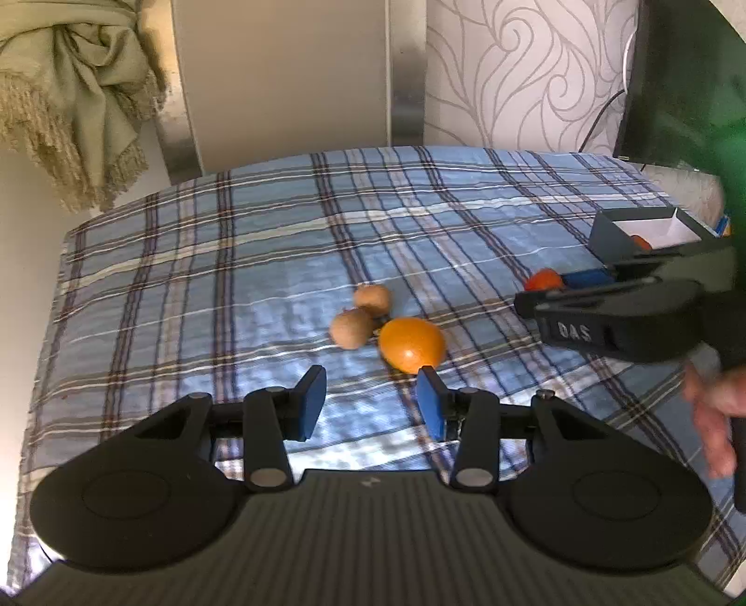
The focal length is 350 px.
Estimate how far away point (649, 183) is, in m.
0.437
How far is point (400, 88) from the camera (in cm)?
43.6
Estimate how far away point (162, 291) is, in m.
0.256
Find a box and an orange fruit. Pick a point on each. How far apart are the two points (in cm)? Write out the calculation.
Box: pixel (630, 222), depth ≈ 28.7 cm
Orange fruit: pixel (410, 344), depth ≈ 18.8 cm
Offset in the image plane ≈ 27.1 cm
Depth offset = 28.7 − 18.8 = 9.9 cm
Total distance = √(offset in the image plane² + depth offset²) = √(27.1² + 9.9²) = 28.9 cm
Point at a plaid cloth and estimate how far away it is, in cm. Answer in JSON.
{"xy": [213, 285], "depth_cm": 26.1}
